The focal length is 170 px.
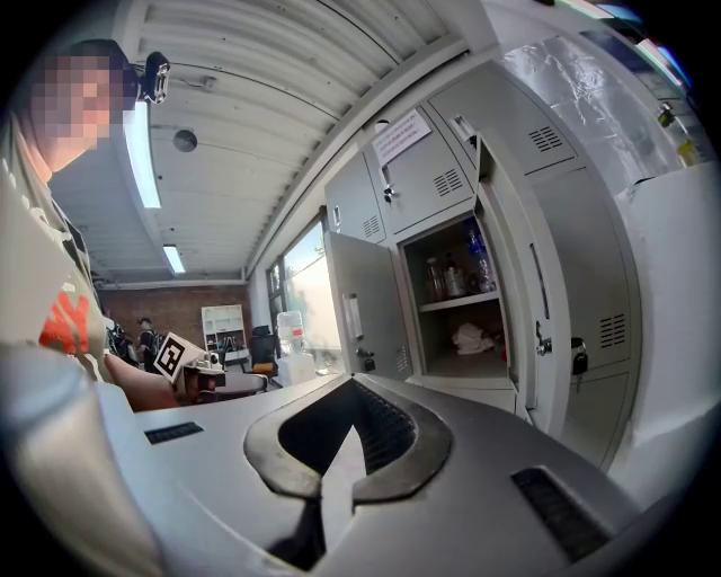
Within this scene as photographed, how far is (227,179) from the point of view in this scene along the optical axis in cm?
148.9

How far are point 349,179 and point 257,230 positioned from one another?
2758 mm

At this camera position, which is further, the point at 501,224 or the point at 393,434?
the point at 501,224

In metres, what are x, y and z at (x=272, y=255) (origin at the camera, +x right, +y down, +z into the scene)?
(-1.739, -0.696, 3.184)

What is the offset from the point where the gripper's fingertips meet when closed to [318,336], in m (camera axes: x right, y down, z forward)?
(-0.573, 0.622, 2.273)

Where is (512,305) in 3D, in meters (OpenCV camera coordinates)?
(0.341, 0.036, 0.301)

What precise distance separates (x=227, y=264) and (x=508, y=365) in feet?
15.415

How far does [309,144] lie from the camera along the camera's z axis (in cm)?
142.4

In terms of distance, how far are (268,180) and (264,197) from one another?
0.334m

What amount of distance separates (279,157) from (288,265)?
6.362ft

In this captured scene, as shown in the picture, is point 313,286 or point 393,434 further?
point 313,286

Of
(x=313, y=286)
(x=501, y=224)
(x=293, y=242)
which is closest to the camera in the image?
(x=501, y=224)

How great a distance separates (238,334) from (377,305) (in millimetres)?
4488

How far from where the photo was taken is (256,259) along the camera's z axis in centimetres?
337.3

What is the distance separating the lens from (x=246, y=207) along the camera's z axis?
6.831 ft

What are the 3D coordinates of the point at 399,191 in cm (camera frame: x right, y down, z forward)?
(13.3, -32.2, 50.1)

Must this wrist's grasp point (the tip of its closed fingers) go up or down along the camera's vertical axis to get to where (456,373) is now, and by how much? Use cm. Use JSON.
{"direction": "down", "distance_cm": 18.8}

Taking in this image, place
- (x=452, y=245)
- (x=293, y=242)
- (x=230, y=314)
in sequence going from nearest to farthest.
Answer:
(x=452, y=245)
(x=293, y=242)
(x=230, y=314)

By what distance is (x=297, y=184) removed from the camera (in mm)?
1756

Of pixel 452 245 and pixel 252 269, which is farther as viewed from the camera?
pixel 252 269

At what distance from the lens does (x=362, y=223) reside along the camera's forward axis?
0.627m

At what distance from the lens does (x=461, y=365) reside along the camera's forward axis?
462mm

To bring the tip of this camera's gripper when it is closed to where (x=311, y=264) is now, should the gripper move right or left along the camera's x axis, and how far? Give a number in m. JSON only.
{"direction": "left", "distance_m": 0.685}

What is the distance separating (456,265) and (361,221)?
0.407m

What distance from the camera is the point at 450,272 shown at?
1.904ft

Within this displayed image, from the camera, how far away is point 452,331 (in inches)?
26.81

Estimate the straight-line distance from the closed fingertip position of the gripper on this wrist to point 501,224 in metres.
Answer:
0.311
